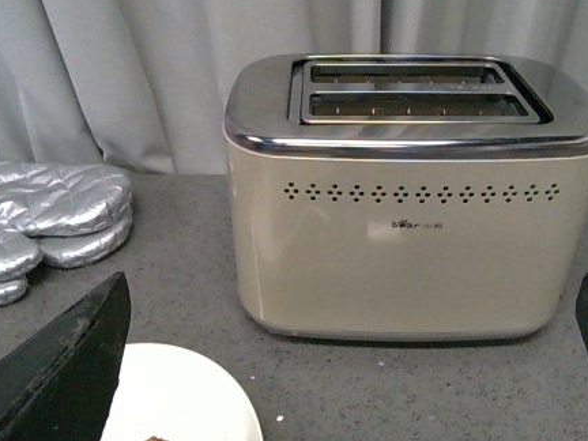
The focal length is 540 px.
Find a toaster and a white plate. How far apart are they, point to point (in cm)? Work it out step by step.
Toaster: at (414, 189), depth: about 32.7 cm
White plate: at (176, 396), depth: about 36.4 cm
Gap in the image plane: about 20.8 cm
Depth gap = 36.4 - 32.7 = 3.7 cm
Distance = sqrt(gap in the image plane^2 + depth gap^2) = sqrt(20.8^2 + 3.7^2) = 21.1 cm
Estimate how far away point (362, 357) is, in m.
0.403
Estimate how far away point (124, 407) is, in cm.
36.3
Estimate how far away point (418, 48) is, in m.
0.559
